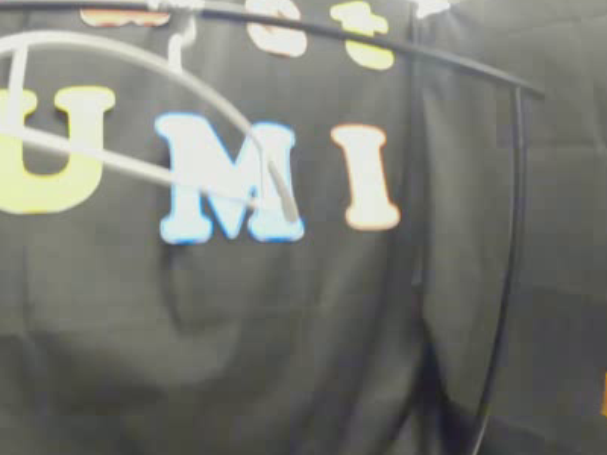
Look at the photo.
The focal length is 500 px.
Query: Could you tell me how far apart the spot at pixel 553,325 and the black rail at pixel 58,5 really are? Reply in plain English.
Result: Somewhere around 1261 millimeters.
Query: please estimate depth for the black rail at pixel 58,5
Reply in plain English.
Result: Estimated at 309 millimeters.
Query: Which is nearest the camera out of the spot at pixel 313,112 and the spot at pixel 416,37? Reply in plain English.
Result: Looks like the spot at pixel 313,112.
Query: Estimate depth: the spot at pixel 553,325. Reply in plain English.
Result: I'd estimate 1127 millimeters.
